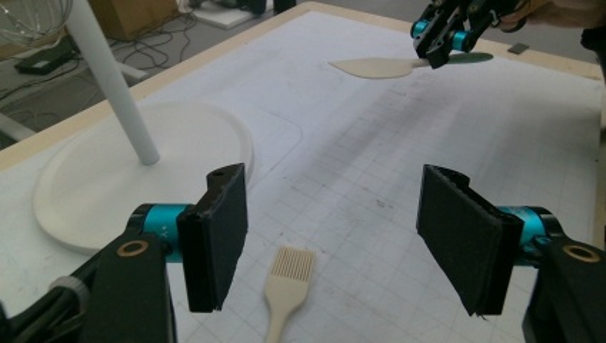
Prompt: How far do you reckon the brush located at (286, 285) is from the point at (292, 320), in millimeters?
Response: 24 mm.

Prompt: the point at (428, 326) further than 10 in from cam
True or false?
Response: False.

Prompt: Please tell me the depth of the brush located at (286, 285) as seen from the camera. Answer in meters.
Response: 0.227 m.

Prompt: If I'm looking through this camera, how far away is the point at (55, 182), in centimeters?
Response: 29.5 cm.

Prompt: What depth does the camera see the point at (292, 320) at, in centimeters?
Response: 21.6 cm.

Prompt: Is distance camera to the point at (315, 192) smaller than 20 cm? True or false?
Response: False.

